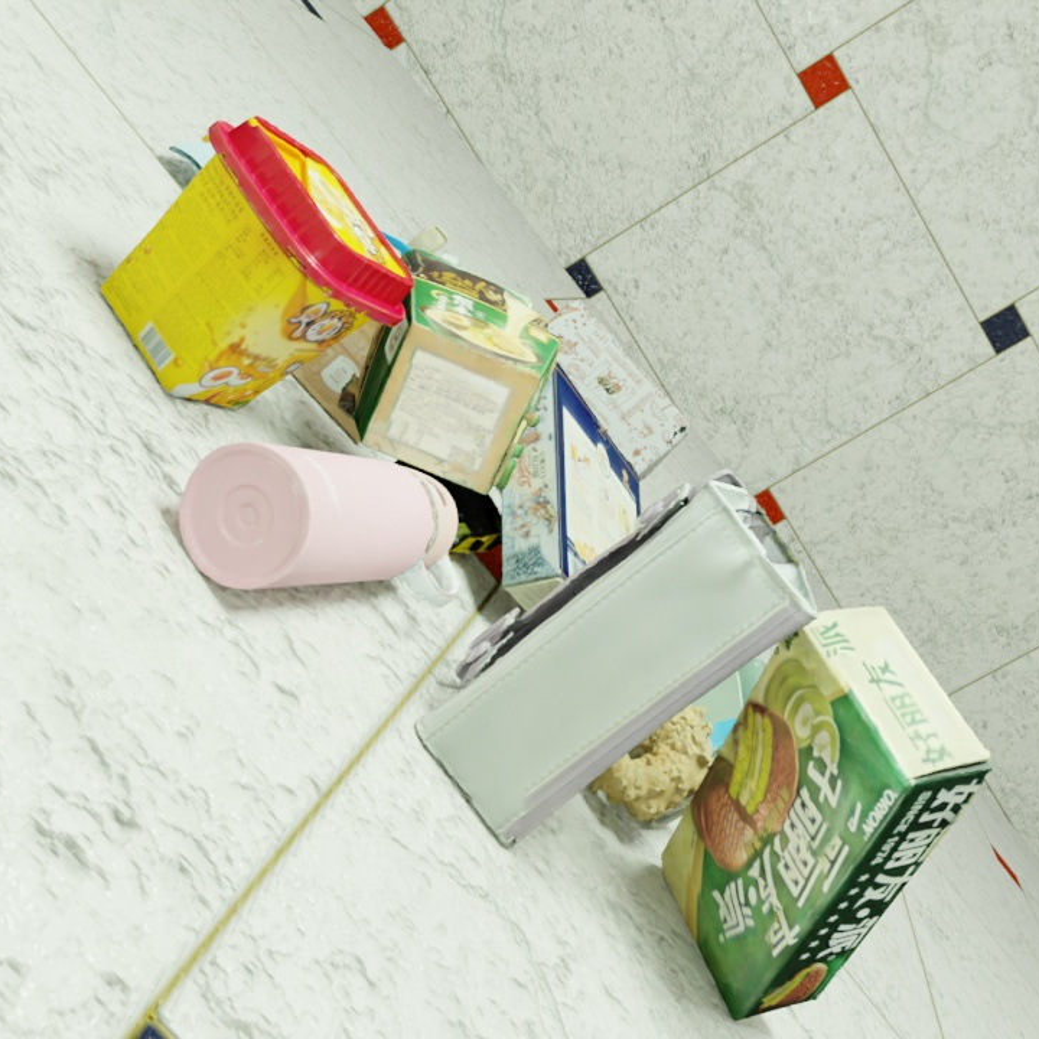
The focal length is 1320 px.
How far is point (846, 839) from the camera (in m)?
0.712
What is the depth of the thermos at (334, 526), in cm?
66.7
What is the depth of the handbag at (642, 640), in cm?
70.5
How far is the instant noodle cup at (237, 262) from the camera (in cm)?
70.3
